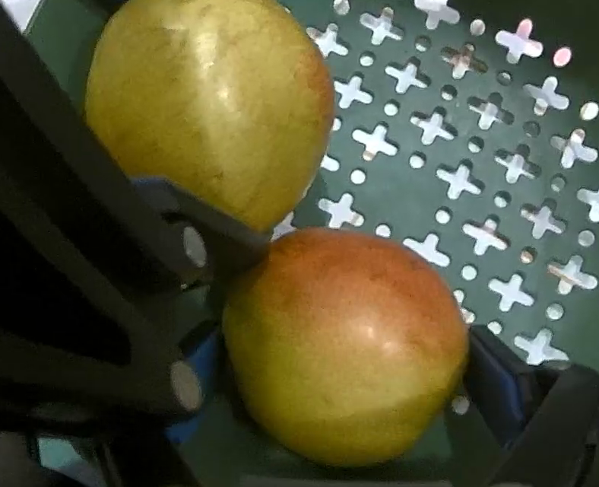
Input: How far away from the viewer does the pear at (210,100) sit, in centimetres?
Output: Around 11.2 centimetres.
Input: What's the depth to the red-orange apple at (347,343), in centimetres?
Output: Around 11.3 centimetres.
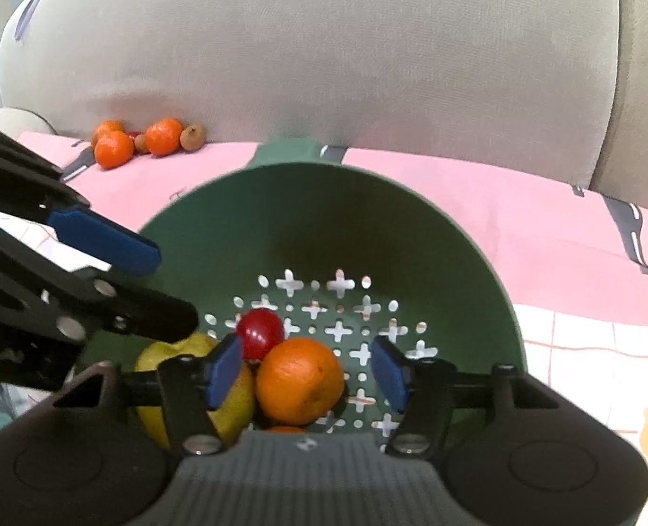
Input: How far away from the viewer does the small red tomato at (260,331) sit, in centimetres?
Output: Around 18.5 centimetres.
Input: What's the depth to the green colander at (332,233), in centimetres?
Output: Around 18.2 centimetres.
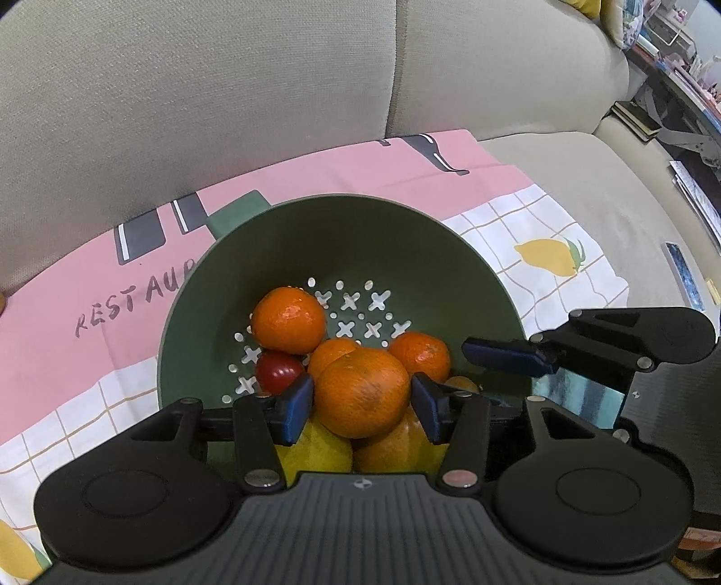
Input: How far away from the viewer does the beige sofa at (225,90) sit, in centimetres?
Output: Around 22.0 centimetres.
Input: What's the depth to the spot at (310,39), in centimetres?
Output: Around 22.7 centimetres.
